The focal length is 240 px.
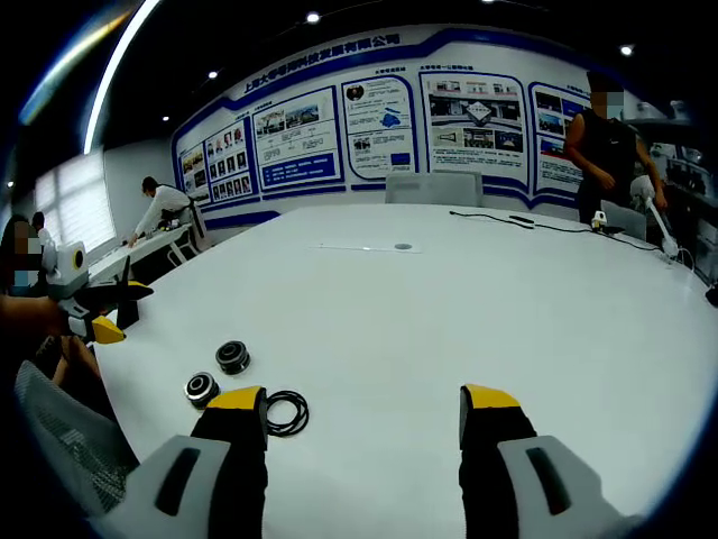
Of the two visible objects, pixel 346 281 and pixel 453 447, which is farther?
pixel 346 281

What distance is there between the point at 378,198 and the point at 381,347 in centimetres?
214.7

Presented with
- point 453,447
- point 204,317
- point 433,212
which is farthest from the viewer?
point 433,212

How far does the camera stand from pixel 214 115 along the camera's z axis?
2.264m

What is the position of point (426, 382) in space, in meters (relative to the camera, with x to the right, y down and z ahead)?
(0.060, 0.099, 0.208)

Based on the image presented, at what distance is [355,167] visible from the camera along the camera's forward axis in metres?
2.145

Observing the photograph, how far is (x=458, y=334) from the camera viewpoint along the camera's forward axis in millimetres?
263

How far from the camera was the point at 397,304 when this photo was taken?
1.101 feet

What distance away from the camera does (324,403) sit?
0.196 m

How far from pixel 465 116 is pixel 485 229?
5.262 ft

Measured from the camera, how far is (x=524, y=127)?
4.489 ft

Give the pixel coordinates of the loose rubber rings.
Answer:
(287, 413)

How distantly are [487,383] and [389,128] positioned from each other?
7.235 feet

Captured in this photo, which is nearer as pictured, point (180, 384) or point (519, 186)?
point (180, 384)

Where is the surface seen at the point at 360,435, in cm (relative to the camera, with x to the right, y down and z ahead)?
(-0.3, 12.7, 16.4)

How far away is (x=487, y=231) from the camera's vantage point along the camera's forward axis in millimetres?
625

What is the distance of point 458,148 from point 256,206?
2.449 metres

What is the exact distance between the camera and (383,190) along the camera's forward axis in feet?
7.128
